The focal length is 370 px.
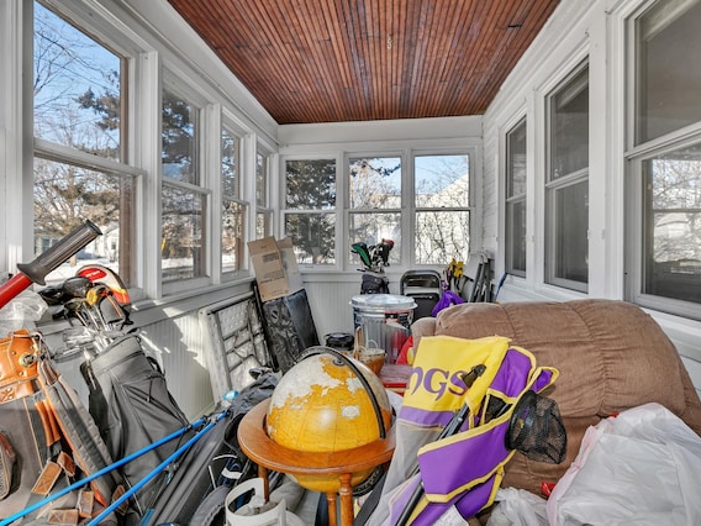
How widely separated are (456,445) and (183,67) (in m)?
2.91

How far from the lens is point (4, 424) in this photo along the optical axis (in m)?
1.03

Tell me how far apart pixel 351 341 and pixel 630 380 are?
2.14 m

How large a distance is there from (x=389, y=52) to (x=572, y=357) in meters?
2.77

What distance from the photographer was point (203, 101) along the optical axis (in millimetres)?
3068

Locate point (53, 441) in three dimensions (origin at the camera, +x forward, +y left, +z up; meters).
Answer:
(1.13, 0.92, -0.55)

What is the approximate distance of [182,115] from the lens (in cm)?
282

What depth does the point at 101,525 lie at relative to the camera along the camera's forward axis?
1.18 meters

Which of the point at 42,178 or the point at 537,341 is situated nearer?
the point at 537,341

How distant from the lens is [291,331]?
383 cm

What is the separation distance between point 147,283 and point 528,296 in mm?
2857

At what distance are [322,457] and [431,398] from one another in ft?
1.12

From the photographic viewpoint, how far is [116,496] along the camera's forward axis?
128 cm

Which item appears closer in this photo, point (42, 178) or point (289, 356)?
point (42, 178)

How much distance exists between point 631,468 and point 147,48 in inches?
119

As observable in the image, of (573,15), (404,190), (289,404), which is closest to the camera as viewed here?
(289,404)

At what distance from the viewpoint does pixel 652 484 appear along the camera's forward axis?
2.96 ft

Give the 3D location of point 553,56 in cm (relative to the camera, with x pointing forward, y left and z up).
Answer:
(260, -144, 146)

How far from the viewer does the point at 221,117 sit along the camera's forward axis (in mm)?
3240

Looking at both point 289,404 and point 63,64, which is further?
point 63,64

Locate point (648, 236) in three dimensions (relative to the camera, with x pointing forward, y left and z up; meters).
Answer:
(1.77, -1.43, 0.13)

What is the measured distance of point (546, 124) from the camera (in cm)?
283

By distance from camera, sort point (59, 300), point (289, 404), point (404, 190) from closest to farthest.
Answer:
point (289, 404)
point (59, 300)
point (404, 190)
